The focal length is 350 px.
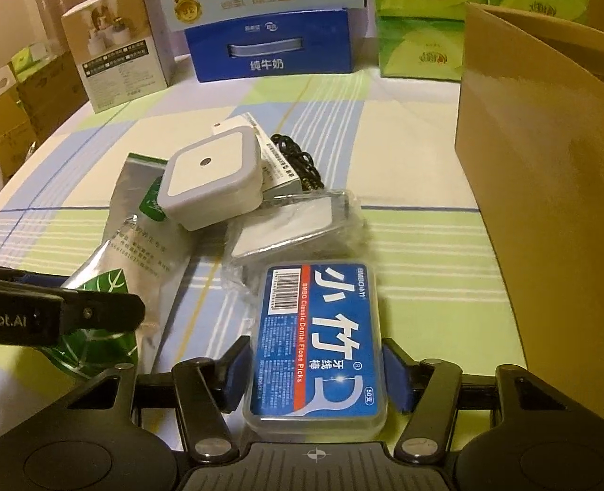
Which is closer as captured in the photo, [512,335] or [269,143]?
[512,335]

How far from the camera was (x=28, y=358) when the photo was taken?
0.602 ft

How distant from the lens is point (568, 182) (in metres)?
0.103

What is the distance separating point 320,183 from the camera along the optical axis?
242mm

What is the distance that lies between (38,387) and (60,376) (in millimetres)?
22

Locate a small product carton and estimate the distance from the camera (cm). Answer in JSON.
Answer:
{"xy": [124, 62], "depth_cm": 42.9}

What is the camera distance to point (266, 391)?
0.370ft

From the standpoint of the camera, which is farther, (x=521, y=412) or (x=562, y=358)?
(x=562, y=358)

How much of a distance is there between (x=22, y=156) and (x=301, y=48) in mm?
1068

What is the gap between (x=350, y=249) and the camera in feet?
0.588

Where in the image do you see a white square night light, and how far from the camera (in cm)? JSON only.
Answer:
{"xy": [209, 175], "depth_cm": 19.8}

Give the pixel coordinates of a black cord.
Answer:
[293, 157]

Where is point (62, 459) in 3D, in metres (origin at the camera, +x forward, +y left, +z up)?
(0.042, 0.043, -0.037)

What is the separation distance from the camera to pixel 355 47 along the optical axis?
1.354 ft

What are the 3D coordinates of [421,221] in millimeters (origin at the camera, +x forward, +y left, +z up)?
(225, -79, 16)

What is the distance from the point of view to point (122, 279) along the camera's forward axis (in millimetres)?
171

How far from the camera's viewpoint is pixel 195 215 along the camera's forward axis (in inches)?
7.86

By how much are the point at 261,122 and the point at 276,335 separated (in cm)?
27.3

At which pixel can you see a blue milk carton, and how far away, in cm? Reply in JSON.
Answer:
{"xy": [270, 44], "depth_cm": 39.5}

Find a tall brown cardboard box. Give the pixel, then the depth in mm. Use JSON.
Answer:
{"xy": [576, 199], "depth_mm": 98}

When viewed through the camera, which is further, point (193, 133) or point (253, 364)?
point (193, 133)

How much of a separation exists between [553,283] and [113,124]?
51.7cm
